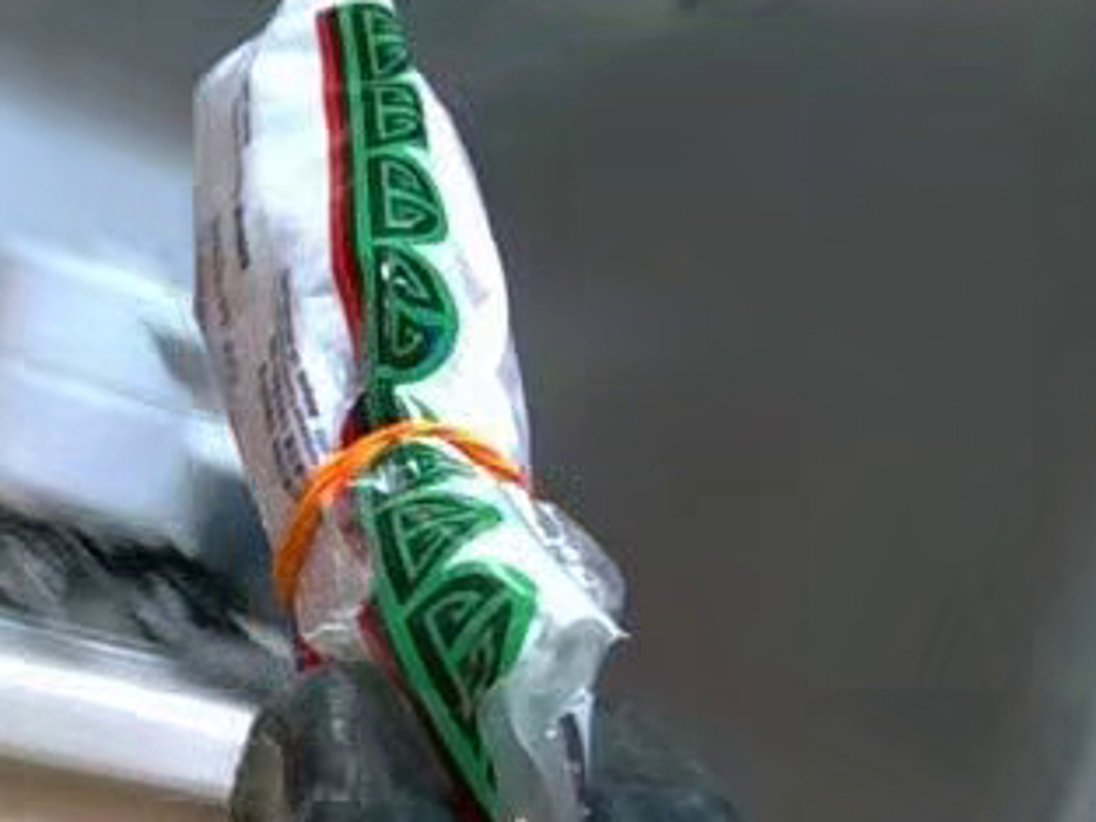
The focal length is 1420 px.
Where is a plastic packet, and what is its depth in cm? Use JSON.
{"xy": [348, 264], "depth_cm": 12.3}
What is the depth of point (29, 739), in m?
0.658
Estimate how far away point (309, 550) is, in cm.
10.6
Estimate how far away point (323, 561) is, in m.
0.104
